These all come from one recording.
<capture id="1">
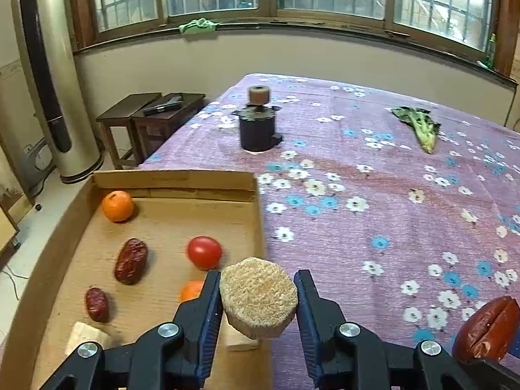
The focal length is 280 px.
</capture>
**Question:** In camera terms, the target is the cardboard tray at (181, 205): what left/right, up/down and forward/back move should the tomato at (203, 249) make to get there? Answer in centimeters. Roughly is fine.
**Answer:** left 4 centimeters, then up 4 centimeters, then forward 7 centimeters

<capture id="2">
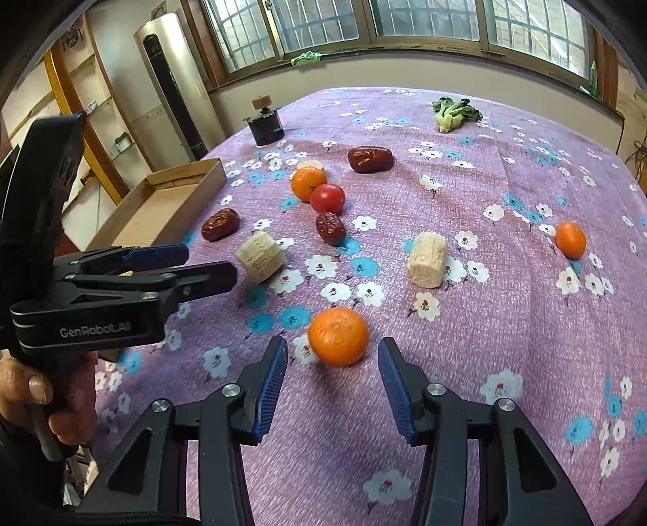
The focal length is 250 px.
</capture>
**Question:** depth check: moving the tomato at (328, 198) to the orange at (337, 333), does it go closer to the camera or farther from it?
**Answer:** closer

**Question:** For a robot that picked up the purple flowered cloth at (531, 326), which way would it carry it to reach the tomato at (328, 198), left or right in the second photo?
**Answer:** left

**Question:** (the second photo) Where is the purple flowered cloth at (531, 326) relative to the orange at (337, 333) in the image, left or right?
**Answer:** right

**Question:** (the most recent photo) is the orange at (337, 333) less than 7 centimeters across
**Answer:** yes

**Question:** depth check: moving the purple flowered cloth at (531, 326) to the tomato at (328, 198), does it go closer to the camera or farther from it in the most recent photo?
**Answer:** farther

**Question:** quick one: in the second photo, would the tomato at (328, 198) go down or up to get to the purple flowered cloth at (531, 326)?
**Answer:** down

